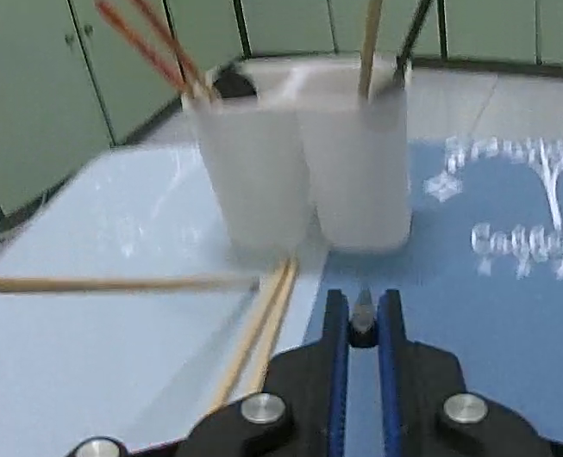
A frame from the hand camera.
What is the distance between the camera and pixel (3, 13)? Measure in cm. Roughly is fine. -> 133
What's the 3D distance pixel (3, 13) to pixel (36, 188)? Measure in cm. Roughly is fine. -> 56
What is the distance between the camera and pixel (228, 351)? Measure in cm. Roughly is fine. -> 33
